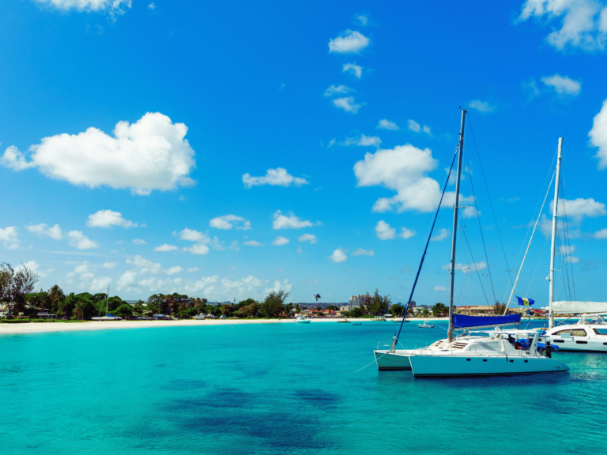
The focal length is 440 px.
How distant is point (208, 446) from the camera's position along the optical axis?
17.0 metres

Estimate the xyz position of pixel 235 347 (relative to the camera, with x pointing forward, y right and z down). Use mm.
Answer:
(62427, -9749, 17148)

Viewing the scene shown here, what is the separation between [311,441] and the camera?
57.8 ft

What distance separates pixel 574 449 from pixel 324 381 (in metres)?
17.4

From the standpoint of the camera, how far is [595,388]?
94.7 feet

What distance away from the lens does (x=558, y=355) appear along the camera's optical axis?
1818 inches

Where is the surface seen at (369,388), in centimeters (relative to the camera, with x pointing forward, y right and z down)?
(2842, 431, 1051)

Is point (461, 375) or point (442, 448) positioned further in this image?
point (461, 375)

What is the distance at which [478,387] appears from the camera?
91.1 ft

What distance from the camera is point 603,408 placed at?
2359cm

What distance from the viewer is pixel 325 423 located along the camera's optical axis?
20423 millimetres

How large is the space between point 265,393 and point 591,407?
60.6 feet

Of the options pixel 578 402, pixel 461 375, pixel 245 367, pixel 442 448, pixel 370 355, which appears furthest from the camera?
pixel 370 355

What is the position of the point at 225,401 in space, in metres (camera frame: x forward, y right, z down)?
(25.11, -4.47, 10.03)

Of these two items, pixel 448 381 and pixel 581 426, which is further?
pixel 448 381

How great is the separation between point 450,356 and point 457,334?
31.3 feet

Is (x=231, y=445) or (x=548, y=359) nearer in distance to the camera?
(x=231, y=445)

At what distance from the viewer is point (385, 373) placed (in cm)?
3300

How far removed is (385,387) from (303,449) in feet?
42.2

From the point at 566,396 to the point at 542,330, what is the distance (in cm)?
2737

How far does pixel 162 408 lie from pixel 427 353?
56.8 ft

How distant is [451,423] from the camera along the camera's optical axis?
20.3 metres

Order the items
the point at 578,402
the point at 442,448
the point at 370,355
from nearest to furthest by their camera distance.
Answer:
the point at 442,448 < the point at 578,402 < the point at 370,355
